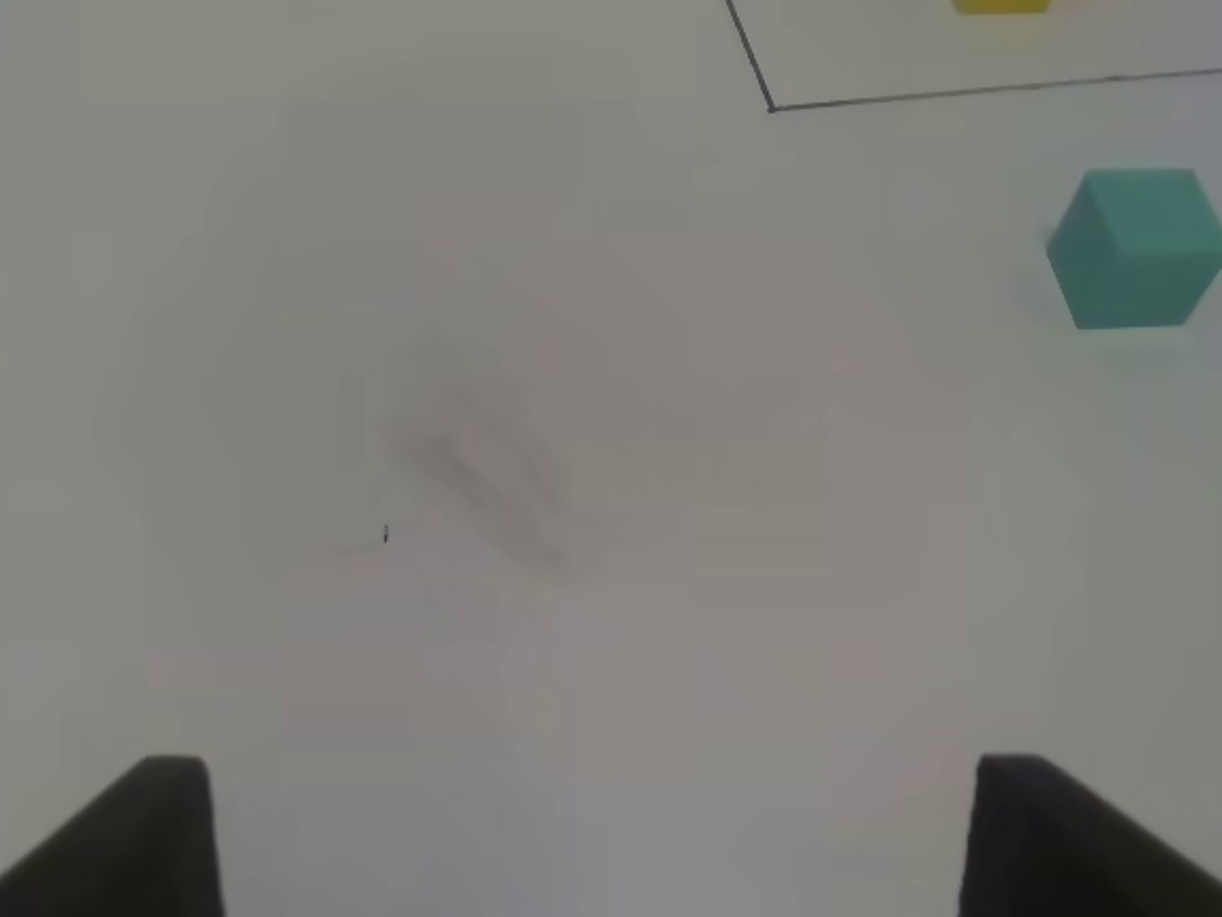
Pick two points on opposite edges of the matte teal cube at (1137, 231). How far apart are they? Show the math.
Real size ≈ 5.6 cm
Edge pixels: (1135, 170), (1141, 328)
Apparent size = √((1141 − 1135)² + (328 − 170)²) = 158 px
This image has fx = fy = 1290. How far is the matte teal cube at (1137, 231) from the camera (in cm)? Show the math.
Depth = focal length × real size / apparent size = 1290 × 5.6 / 158 = 45.7 cm
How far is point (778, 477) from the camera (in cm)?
42.9
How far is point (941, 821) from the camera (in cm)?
11.0
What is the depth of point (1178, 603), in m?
0.411
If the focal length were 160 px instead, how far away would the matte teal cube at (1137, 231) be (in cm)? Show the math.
Depth = focal length × real size / apparent size = 160 × 5.6 / 158 = 5.7 cm
